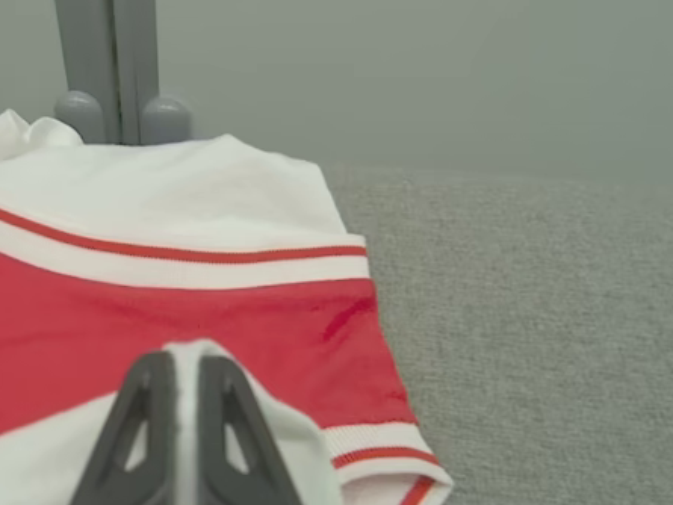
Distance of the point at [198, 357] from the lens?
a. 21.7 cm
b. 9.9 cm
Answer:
b
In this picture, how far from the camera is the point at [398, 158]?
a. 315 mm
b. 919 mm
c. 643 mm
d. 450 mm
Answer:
c
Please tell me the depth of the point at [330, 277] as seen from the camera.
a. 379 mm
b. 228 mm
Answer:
b
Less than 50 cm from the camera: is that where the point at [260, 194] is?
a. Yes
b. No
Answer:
a
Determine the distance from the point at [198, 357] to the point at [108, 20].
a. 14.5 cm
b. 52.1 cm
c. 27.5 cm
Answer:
b
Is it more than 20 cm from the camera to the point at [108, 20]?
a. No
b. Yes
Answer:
b
